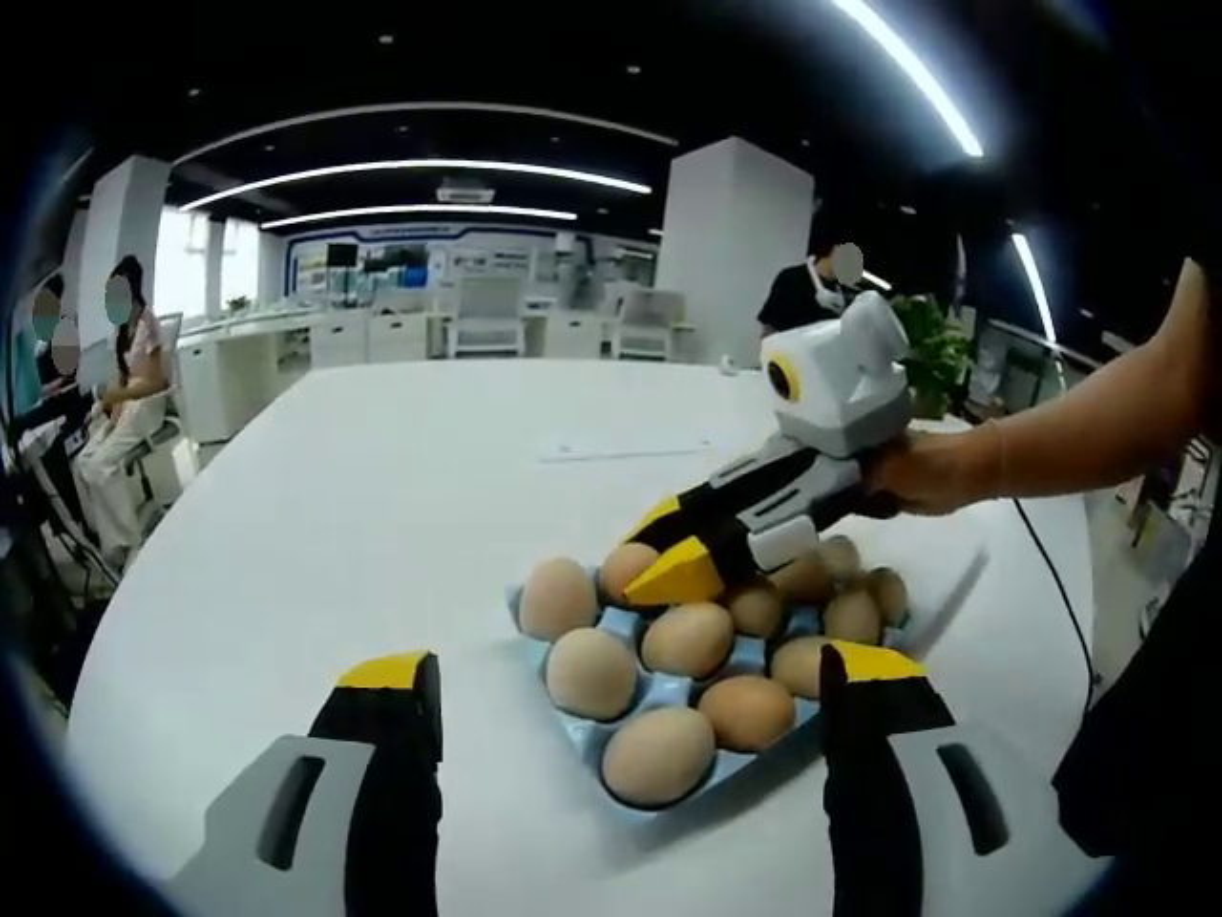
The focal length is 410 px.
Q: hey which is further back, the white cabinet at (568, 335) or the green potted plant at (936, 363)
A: the white cabinet
